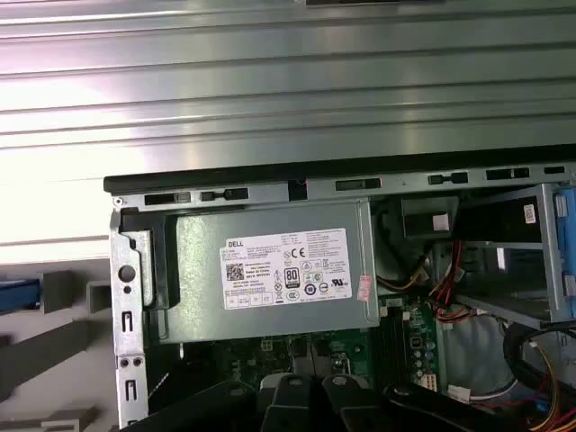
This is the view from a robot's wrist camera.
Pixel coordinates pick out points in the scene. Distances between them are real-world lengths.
Prompt: How far does the point at (x=392, y=134) sit from the point at (x=383, y=318)? A rough figure will do. Tell me briefly.
Response: They're about 19cm apart.

Prompt: Please estimate how far the point at (x=298, y=47) lies from the point at (x=289, y=216). A rough figure will do. Tell me briefly.
Response: They're about 25cm apart.

Prompt: How much distance separates the camera from the point at (x=298, y=47)? A rough figure will do. Tell me briefly.
Response: Looks like 38cm.

Prompt: Where along the depth axis is the point at (x=289, y=216), counting from the camera? A rough figure will do. Tell me briefly.
Response: I'd estimate 22cm.

Prompt: Check if the point at (x=436, y=330) is closer to camera than the point at (x=553, y=204).
Response: no

Prompt: How far does the camera sit from the point at (x=70, y=202)? A rough figure will do. Tell me briefly.
Response: Somewhere near 37cm.

Prompt: What's the distance to the point at (x=392, y=134) from the camera position? A rough figure will do. Tell me briefly.
Response: 38cm from the camera.

